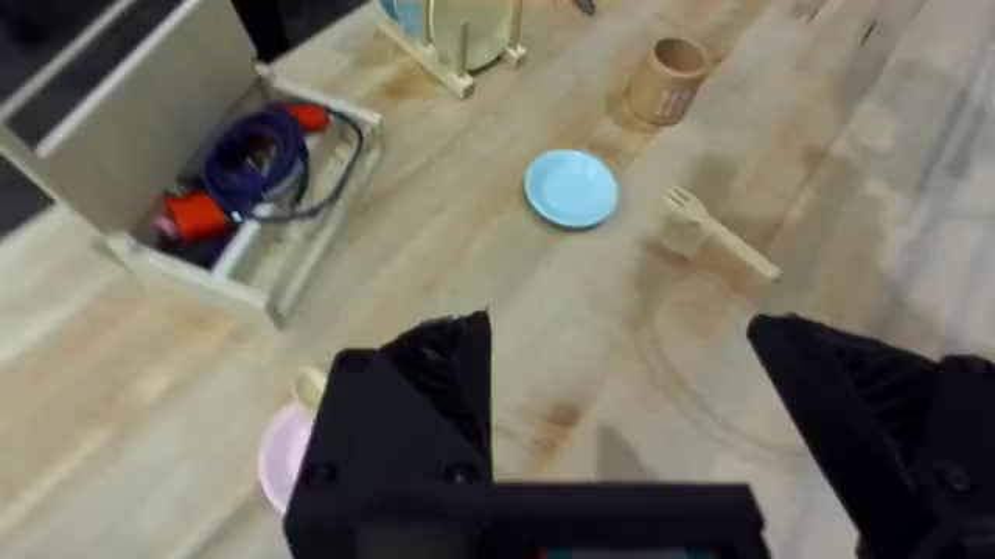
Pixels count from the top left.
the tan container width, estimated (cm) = 5.6
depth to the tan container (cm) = 49.4
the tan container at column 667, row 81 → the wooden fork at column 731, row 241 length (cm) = 15.0
